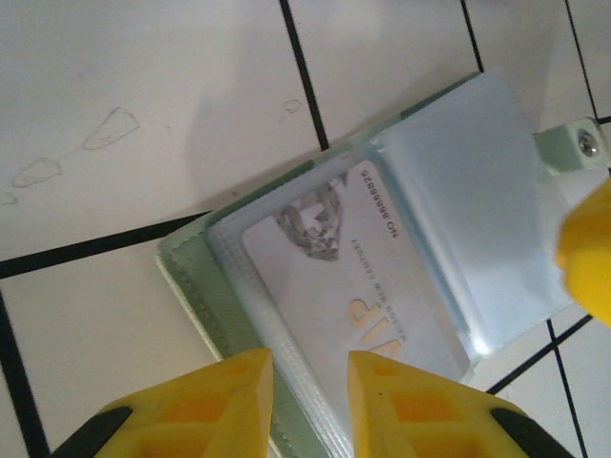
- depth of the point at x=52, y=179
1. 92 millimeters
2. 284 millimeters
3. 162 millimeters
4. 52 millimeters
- 1. 92 millimeters
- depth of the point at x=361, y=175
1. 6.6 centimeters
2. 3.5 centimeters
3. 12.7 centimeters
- 3. 12.7 centimeters
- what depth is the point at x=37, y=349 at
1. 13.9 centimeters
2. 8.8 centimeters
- 2. 8.8 centimeters
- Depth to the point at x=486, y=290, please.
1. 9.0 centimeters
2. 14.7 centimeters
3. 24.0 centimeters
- 2. 14.7 centimeters
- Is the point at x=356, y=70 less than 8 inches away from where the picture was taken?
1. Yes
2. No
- 1. Yes
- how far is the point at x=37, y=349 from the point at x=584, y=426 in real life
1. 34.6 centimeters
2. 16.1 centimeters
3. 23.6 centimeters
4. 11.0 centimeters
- 3. 23.6 centimeters
